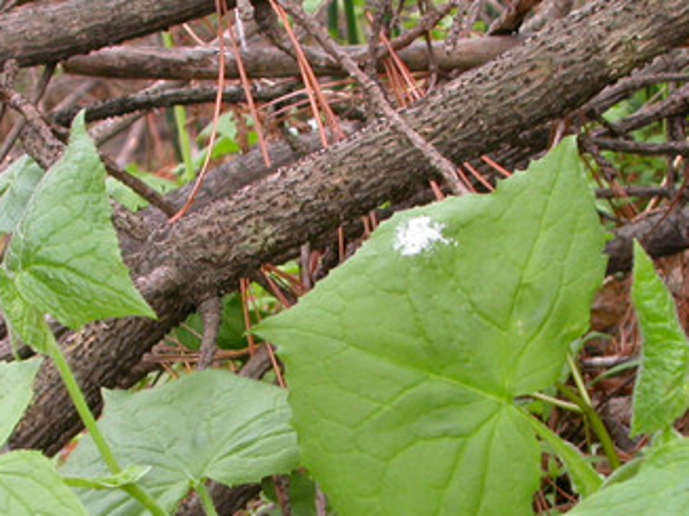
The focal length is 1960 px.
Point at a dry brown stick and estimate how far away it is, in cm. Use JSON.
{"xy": [270, 62], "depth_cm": 102.5}
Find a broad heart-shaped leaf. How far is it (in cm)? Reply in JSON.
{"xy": [443, 382], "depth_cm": 64.7}
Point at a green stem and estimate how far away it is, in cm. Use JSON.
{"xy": [131, 485], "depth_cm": 66.7}
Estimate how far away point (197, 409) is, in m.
0.763
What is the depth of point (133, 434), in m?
0.754
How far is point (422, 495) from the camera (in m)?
0.642
